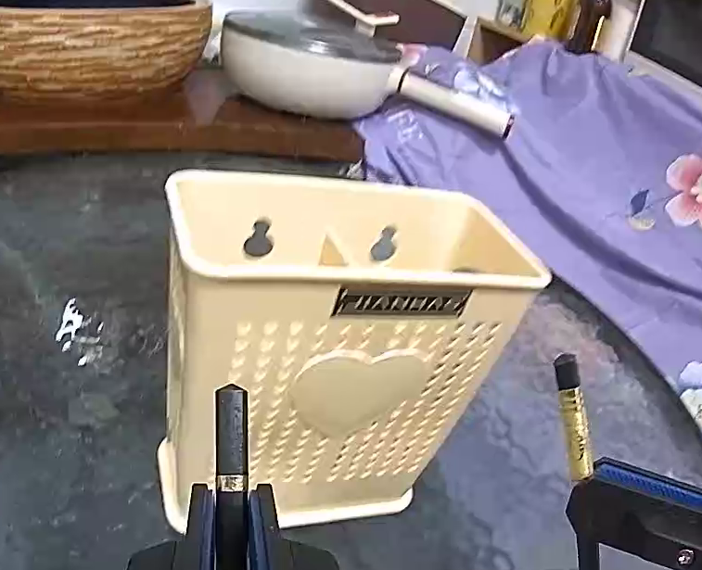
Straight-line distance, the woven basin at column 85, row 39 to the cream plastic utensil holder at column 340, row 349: 626 millimetres.
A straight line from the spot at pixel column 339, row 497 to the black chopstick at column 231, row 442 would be 181 millimetres long.
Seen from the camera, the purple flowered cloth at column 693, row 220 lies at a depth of 798 millimetres.
